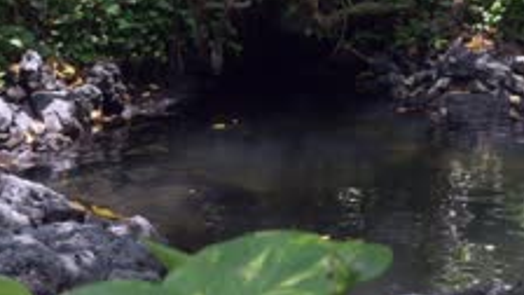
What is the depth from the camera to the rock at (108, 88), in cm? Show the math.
Edge pixels: (97, 62), (121, 115)
Actual size across the view ≈ 40.7 cm
Size in pixels = √((121 - 97)² + (115 - 62)²) = 58 px
Focal length ≈ 1250 px
Distance from the camera = focal length × actual size / size in pixels = 1250 × 40.7 / 58 = 877.2 cm
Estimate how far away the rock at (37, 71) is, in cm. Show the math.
Edge pixels: (16, 75), (61, 75)
Actual size across the view ≈ 29.7 cm
Size in pixels = 61 - 16 = 45 px
Distance from the camera = focal length × actual size / size in pixels = 1250 × 29.7 / 45 = 825.0 cm
